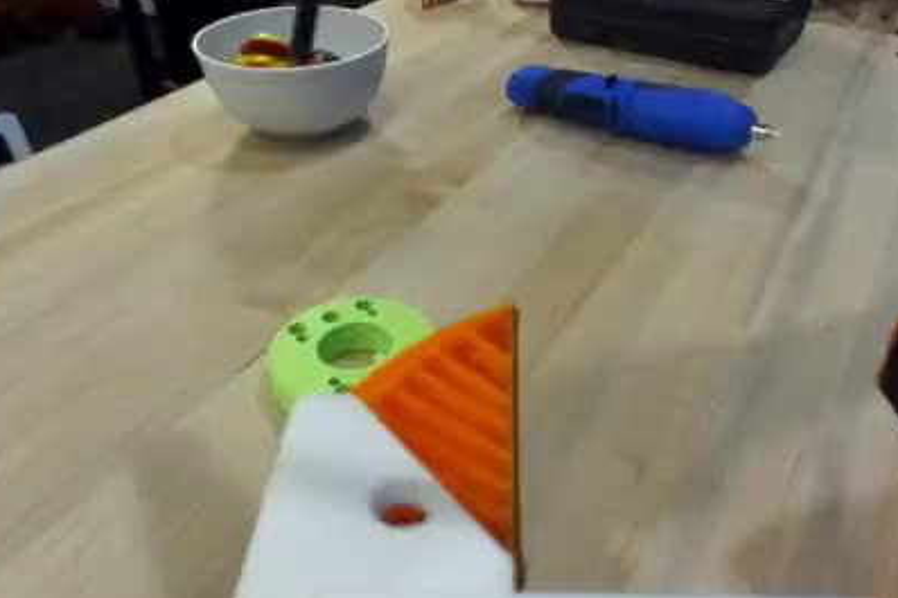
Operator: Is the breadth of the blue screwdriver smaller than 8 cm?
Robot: Yes.
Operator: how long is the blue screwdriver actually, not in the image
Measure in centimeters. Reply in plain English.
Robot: Probably 20.9 cm.
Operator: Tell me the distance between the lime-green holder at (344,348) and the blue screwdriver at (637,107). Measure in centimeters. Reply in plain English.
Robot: Just about 32.9 cm.
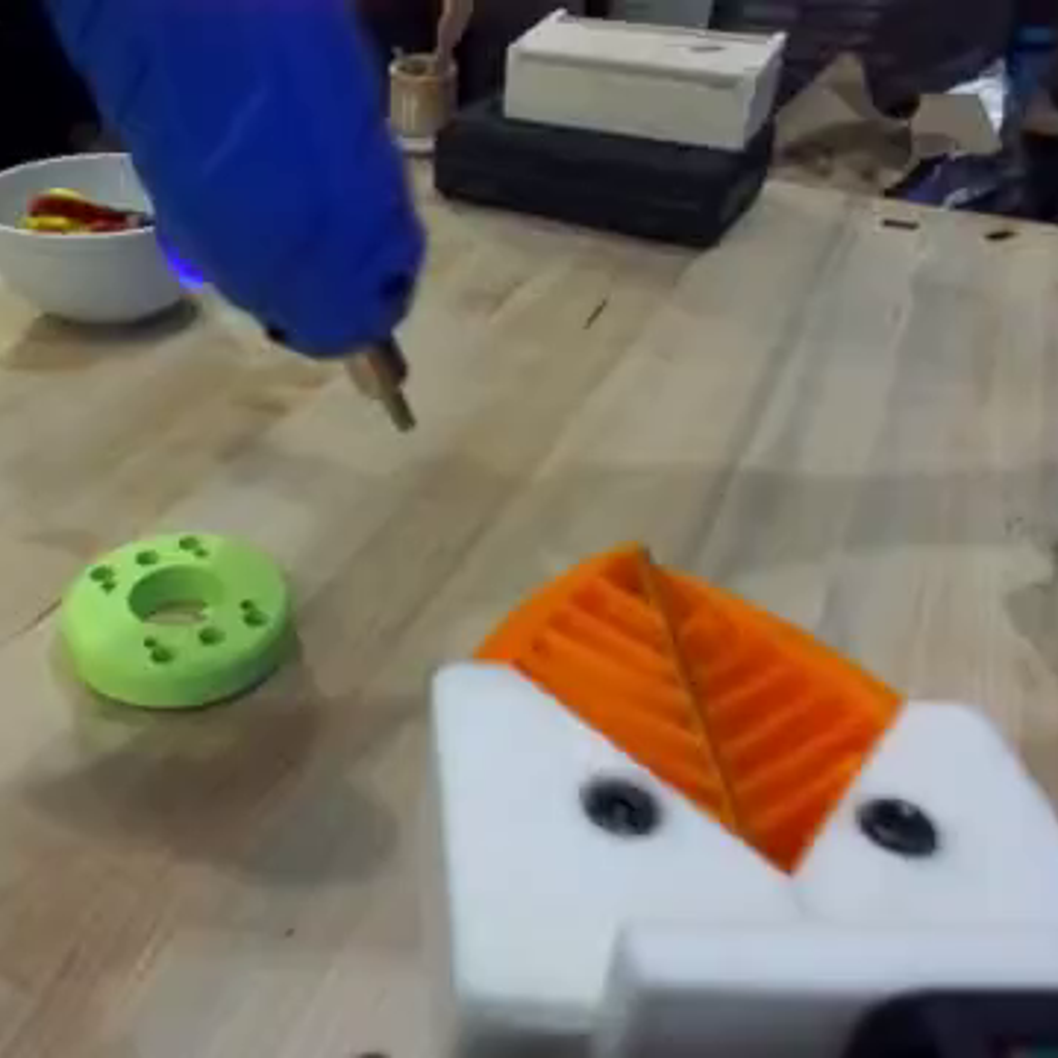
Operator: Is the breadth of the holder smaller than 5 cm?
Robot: No.
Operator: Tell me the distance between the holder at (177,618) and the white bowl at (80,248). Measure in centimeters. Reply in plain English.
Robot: Just about 26.0 cm.
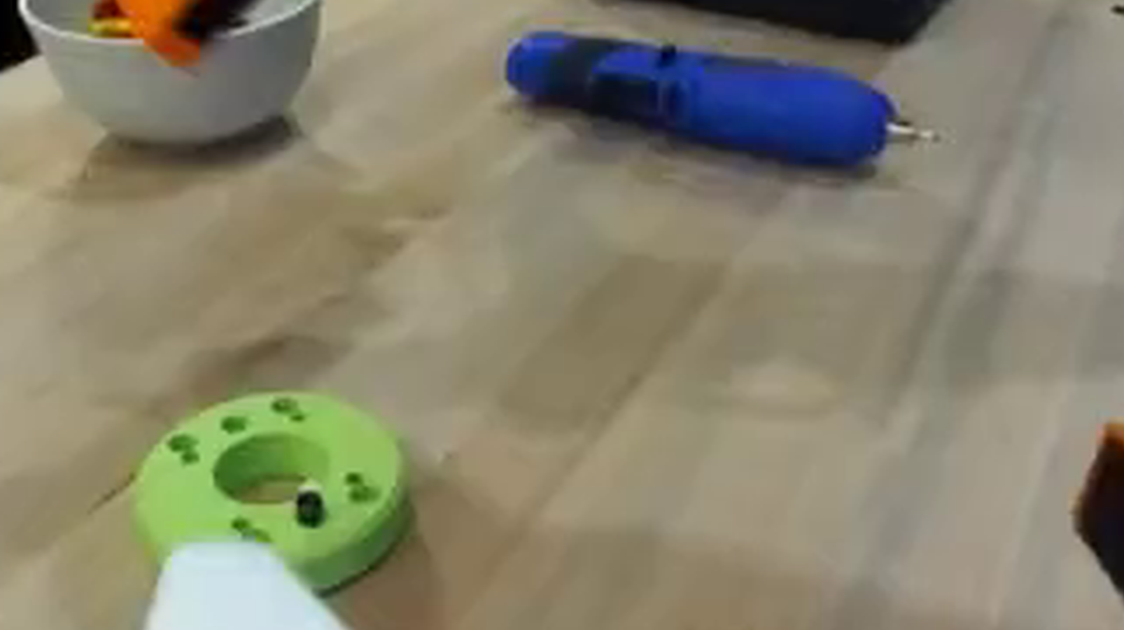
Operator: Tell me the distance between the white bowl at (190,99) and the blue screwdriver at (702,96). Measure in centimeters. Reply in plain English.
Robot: Just about 25.2 cm.
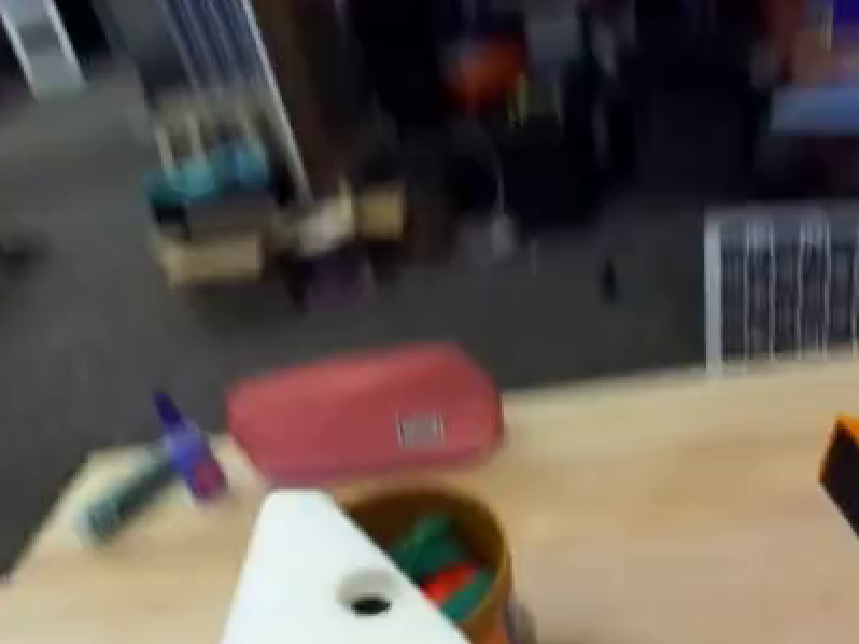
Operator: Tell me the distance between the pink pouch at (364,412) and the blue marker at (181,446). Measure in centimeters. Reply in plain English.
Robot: Just about 16.9 cm.
